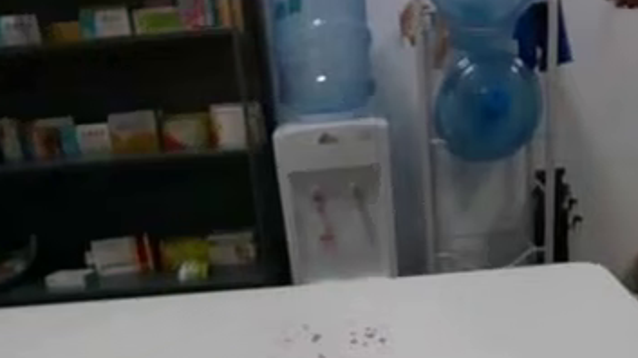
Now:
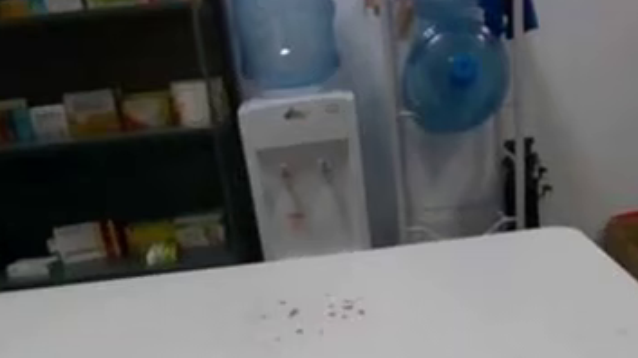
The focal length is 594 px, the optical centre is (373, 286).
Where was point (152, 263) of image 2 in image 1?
[184, 279]
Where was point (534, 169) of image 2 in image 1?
[564, 199]
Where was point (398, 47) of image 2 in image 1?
[432, 77]
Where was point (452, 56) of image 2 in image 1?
[485, 87]
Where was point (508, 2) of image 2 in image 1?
[543, 35]
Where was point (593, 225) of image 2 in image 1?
[624, 256]
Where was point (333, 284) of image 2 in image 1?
[358, 311]
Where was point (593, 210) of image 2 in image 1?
[624, 242]
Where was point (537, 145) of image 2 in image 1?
[568, 176]
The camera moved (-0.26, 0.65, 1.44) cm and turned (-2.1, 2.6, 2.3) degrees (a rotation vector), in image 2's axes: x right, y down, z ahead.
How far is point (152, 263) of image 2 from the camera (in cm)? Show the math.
Match in image 1: (184, 279)
Lens distortion: small
Corrected for the turn = (184, 279) rotated by (2.1, -2.6, -2.3) degrees = (153, 265)
Shift in y = 265 - 263 = 2 px, too small to triangulate
Depth: about 172.8 cm
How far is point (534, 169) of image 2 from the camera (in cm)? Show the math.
Match in image 1: (564, 199)
Lens distortion: small
Corrected for the turn = (564, 199) rotated by (2.1, -2.6, -2.3) degrees = (532, 171)
Shift in x = 532 - 534 = -2 px, too small to triangulate
Depth: about 186.7 cm
